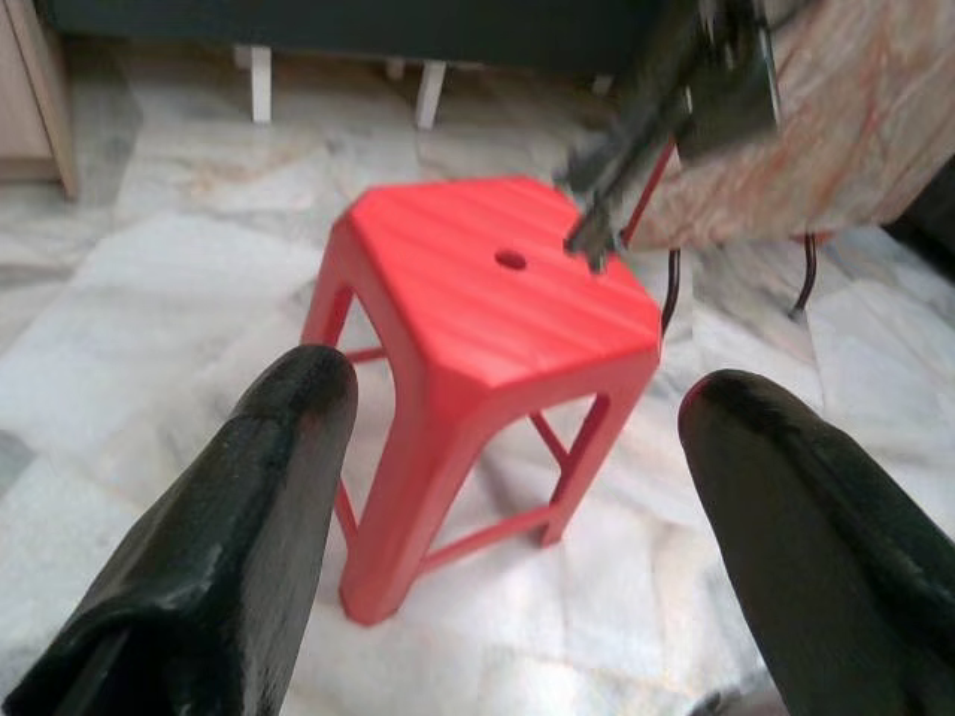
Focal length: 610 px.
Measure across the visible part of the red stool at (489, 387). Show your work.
True span ≈ 43.3 cm
Endpoints: (458, 183), (511, 532)
Span in the image = sqrt((511 - 458)^2 + (532 - 183)^2) = 353 px
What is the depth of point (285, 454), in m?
0.070
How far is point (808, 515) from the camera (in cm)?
6.9
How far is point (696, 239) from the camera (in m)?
1.098
